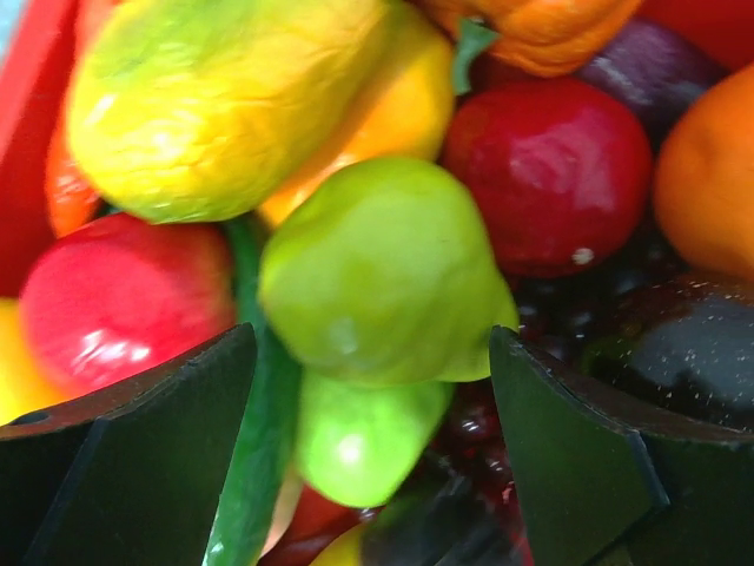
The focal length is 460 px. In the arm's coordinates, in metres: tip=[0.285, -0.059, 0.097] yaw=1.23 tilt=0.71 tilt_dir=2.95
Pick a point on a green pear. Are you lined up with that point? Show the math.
Green pear: at (377, 271)
Spot straight below the gripper: (369, 338)
Gap right in the image ≈ 0.007 m
Gap up in the image ≈ 0.026 m
Image right, in the arm's axes = (cos(yaw), sin(yaw)) = (cos(1.23), sin(1.23)) = (0.334, 0.942)
Image up, in the arm's axes = (-sin(yaw), cos(yaw)) = (-0.942, 0.334)
Move = gap right * image right + gap up * image up = 0.007 * (0.334, 0.942) + 0.026 * (-0.942, 0.334) = (-0.022, 0.015) m
New position = tip + move = (0.285, -0.059) + (-0.022, 0.015) = (0.263, -0.044) m
Length of the move = sqrt((-0.022)^2 + 0.015^2) = 0.027 m
Lined up (within 0.02 m)? 0.027 >= 0.02, so no
